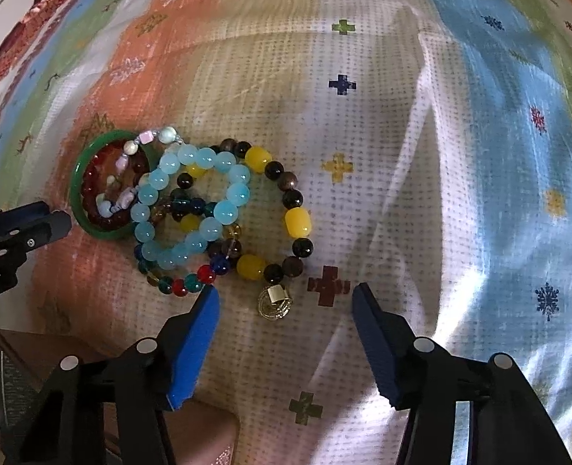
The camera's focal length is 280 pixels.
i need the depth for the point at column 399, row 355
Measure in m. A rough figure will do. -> Roughly 0.07m.
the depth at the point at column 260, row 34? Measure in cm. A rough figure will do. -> That's 17cm.
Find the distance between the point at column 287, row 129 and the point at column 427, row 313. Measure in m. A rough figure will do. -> Around 0.12m.
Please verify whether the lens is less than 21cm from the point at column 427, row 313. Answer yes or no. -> yes
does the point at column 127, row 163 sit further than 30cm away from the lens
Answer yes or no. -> no
